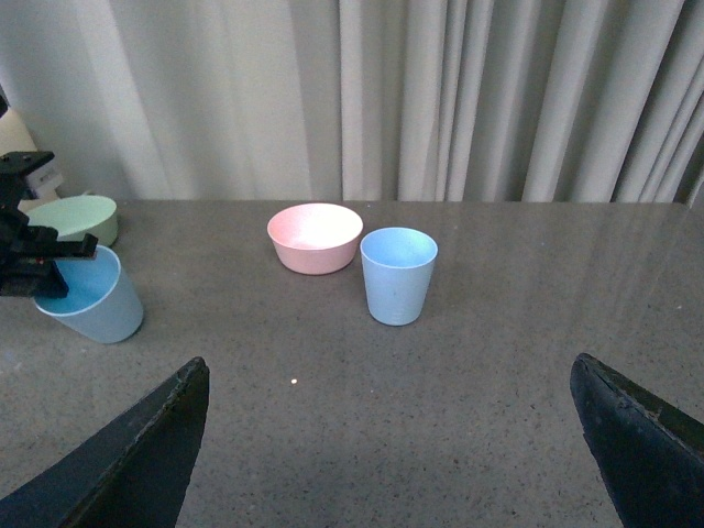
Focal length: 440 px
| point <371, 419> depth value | 368 millimetres. |
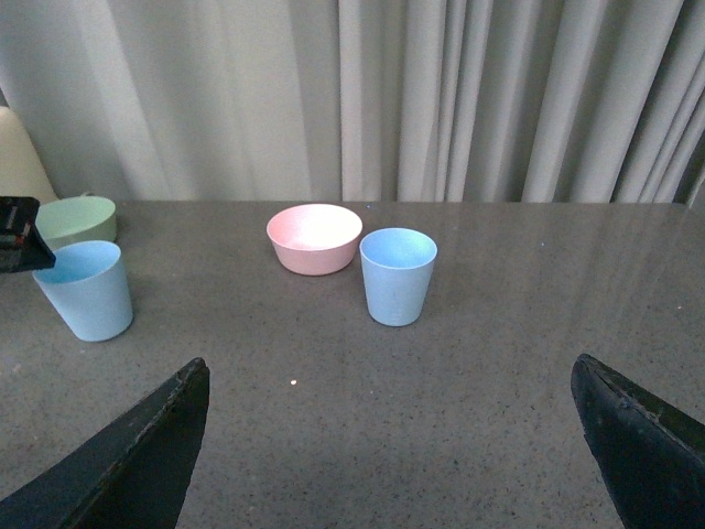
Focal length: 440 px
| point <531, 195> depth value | 738 millimetres. |
